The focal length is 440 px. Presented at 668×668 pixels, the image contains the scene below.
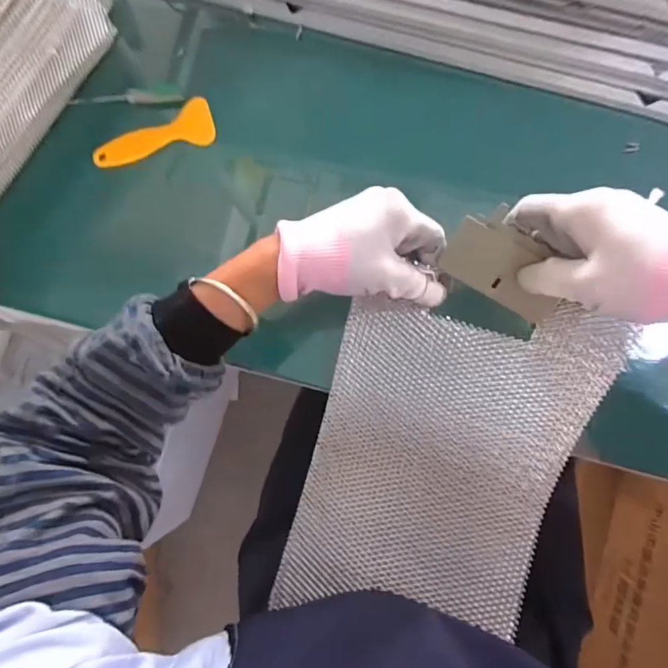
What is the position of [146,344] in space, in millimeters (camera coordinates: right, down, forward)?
(-118, 7, 273)

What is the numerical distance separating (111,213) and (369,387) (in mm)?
425

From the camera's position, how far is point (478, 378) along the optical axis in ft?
1.131

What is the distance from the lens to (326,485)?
39.4 cm

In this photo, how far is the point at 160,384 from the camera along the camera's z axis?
283 millimetres

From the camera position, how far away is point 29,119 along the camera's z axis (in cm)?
44.4

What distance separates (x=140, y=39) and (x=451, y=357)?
845 millimetres

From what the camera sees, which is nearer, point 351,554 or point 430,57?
point 351,554

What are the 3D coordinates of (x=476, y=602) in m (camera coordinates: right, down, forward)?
(0.120, 0.227, 0.367)

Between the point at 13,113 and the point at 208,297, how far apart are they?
334mm

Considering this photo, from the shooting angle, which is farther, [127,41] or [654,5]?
[127,41]

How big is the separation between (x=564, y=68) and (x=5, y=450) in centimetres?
53.2

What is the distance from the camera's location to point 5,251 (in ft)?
1.622

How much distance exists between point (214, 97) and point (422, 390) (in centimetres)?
82.3

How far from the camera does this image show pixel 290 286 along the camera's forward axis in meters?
0.286

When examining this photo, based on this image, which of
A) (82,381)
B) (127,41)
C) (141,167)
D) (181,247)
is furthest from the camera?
(127,41)

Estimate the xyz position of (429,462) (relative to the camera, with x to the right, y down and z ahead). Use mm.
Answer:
(83, 112, 380)

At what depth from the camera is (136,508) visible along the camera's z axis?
0.306m

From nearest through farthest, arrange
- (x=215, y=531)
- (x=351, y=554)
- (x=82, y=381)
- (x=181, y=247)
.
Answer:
(x=82, y=381) < (x=351, y=554) < (x=181, y=247) < (x=215, y=531)

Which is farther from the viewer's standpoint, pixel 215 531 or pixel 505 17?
pixel 215 531

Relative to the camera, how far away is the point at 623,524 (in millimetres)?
836

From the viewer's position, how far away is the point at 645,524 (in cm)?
78.7

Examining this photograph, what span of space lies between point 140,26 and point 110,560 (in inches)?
35.50
